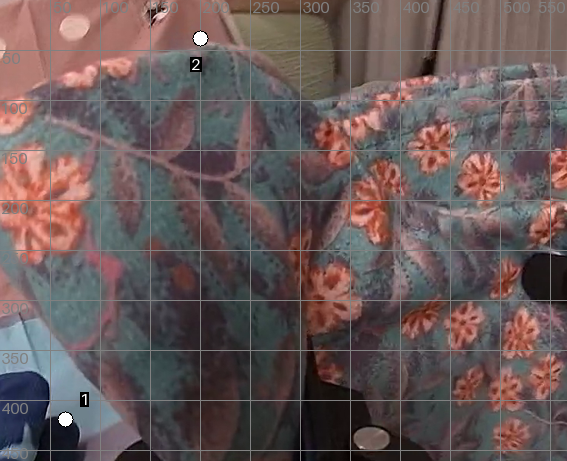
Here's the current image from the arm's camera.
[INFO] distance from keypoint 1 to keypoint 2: 893 mm
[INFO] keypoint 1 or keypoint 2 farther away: Keypoint 2
